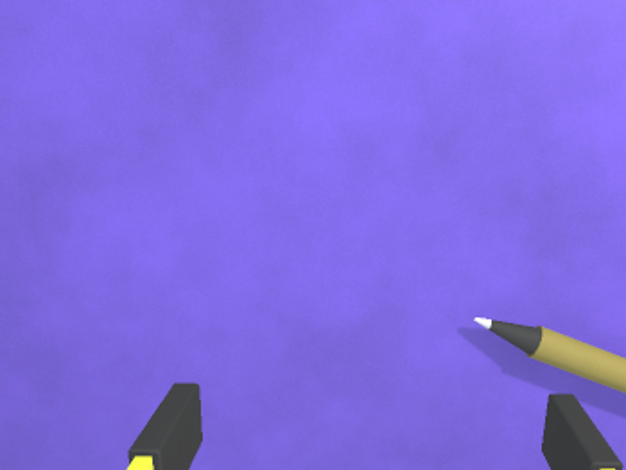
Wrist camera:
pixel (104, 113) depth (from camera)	22.9 centimetres
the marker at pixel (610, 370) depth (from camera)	21.7 centimetres
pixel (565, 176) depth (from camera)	21.7 centimetres
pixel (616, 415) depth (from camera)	23.3 centimetres
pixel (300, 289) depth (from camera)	23.5 centimetres
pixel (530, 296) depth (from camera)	22.7 centimetres
